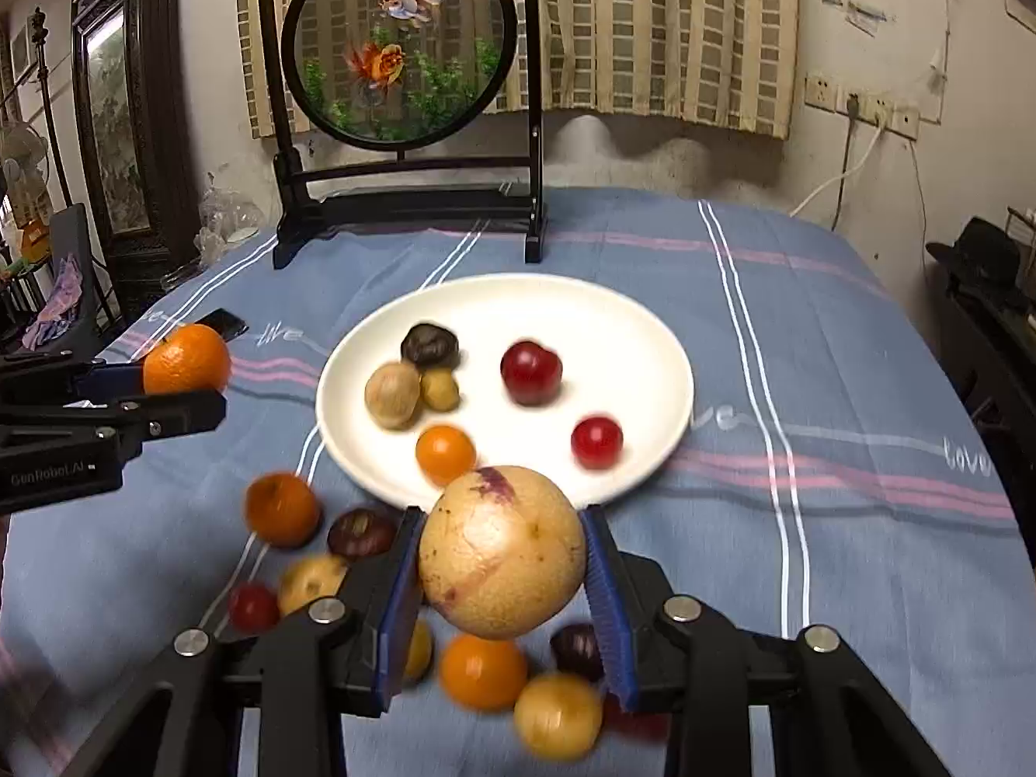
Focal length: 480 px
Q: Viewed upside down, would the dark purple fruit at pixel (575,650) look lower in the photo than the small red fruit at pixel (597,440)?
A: no
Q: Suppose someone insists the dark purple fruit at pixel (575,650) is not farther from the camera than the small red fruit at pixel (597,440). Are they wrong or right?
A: right
